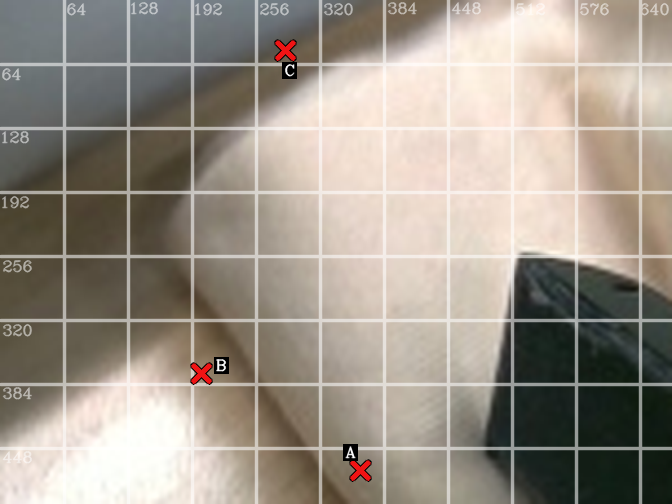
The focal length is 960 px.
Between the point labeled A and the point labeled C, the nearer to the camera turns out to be the point labeled A.
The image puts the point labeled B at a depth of 12.8 cm.
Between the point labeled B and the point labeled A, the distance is 2.5 cm.
